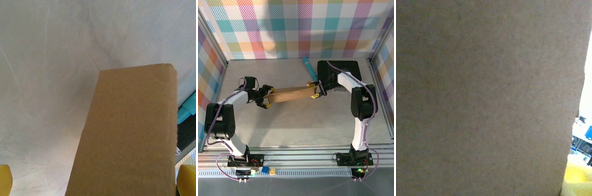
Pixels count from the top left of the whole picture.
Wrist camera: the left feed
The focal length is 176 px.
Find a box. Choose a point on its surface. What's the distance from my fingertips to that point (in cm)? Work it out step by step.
Where the fingertips would meet: at (94, 174), depth ~ 9.3 cm
Box: at (131, 143), depth ~ 8.5 cm
Ahead = object depth - fingertip depth = 8.5 - 9.3 = -0.8 cm
Right of the fingertips ~ 1.8 cm
Down from the fingertips ~ -1.8 cm
Straight-line distance = sqrt(ahead**2 + right**2 + down**2) = sqrt((-0.8)**2 + 1.8**2 + (-1.8)**2) = 2.7 cm
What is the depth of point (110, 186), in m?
0.078
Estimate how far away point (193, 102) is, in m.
0.367
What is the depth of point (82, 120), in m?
0.182
